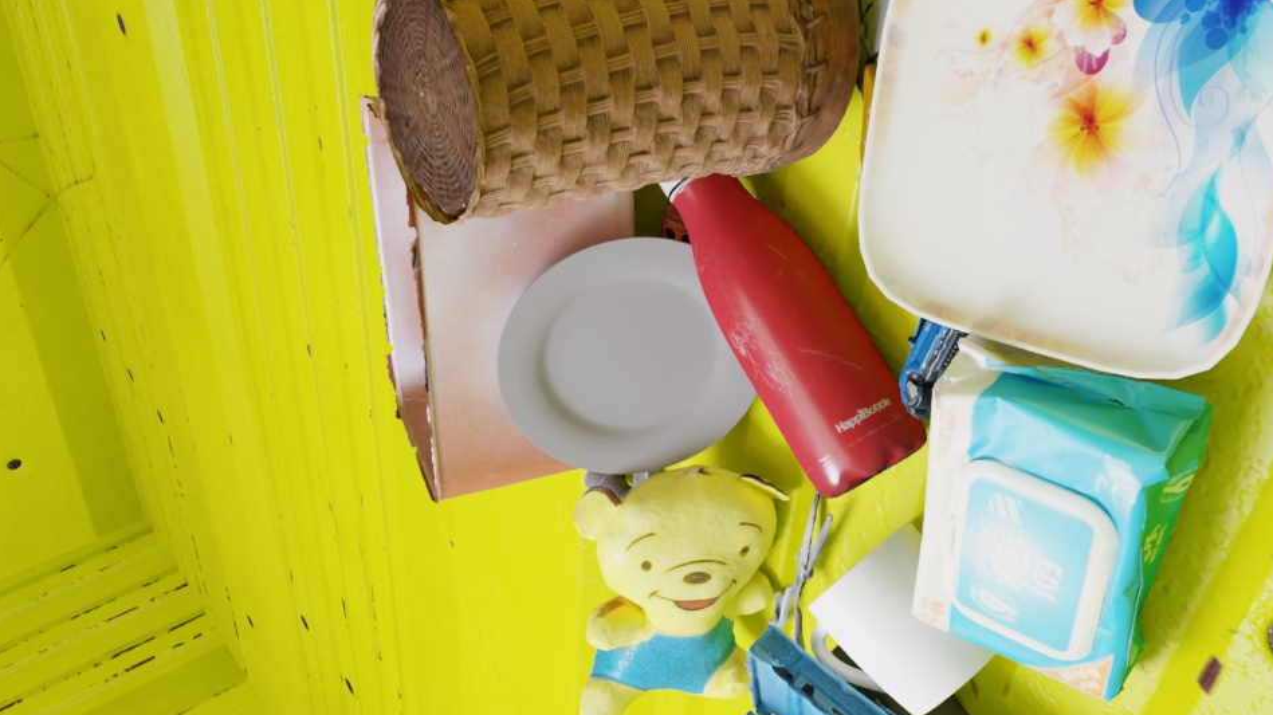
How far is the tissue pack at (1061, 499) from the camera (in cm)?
60.7
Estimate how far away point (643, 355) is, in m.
0.800
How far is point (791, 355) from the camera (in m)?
0.695
